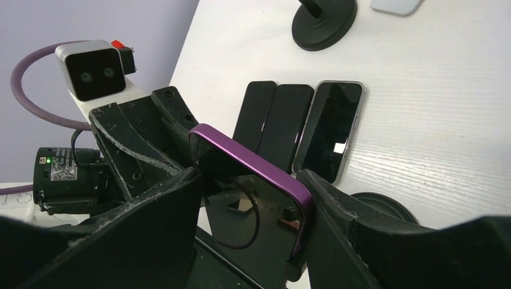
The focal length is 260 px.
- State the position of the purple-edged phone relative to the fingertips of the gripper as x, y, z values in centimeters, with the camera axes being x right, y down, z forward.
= -0.5, -0.5, -3.0
